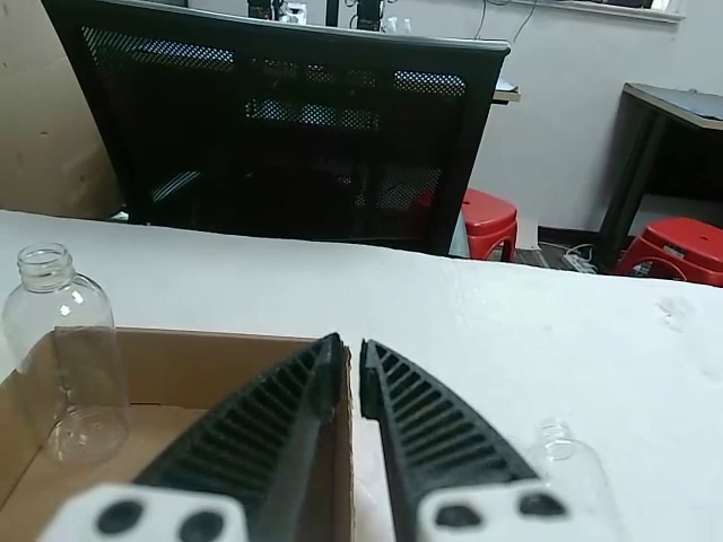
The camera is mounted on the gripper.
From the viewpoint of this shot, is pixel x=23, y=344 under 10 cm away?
no

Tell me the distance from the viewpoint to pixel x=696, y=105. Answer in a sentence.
Its depth is about 173 cm.

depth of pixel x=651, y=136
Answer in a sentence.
It's 188 cm away.

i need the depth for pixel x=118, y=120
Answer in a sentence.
It's roughly 59 cm from the lens.

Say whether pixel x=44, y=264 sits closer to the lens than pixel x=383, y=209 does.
yes

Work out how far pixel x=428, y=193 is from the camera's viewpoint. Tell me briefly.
Depth: 62 cm.

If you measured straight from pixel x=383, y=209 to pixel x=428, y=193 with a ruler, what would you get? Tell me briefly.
Estimated: 6 cm.

